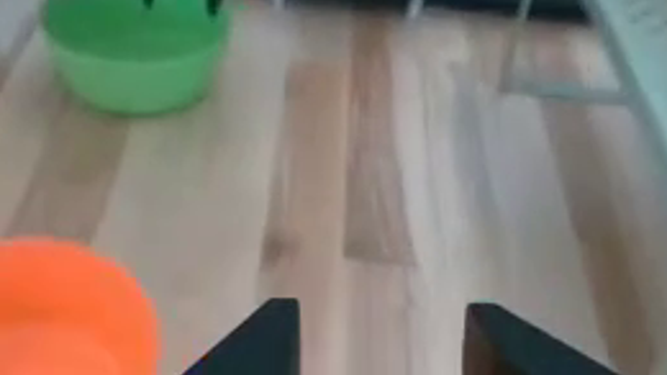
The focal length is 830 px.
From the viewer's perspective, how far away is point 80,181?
465 mm

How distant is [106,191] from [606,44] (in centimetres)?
27.1

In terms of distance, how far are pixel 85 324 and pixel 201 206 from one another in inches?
4.24

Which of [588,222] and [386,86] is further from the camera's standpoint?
[386,86]

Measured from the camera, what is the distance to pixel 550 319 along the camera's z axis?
427 millimetres

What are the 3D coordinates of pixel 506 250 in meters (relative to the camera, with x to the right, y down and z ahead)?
(0.095, 0.035, 0.464)

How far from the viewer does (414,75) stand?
588 mm

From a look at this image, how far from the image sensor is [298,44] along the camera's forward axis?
604 mm

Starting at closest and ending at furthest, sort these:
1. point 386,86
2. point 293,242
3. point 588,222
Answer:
point 293,242 → point 588,222 → point 386,86

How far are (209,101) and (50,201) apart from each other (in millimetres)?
132

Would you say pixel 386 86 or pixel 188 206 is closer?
pixel 188 206

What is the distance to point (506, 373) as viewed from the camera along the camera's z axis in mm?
88

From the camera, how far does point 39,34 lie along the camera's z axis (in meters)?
0.573

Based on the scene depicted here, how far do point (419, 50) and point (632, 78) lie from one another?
27.4 centimetres

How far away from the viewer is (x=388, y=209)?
47.7 cm

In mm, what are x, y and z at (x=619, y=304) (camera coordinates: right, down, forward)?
(149, 61, 441)

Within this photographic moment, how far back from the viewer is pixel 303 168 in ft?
1.629

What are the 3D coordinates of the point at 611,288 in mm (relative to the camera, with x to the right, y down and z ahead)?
(148, 54, 449)

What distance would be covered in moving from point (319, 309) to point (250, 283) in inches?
1.48

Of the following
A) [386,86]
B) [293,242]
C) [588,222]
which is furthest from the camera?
[386,86]

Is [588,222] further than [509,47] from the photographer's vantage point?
No

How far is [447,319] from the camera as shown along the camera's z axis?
0.418 metres

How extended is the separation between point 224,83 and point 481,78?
18.2 cm
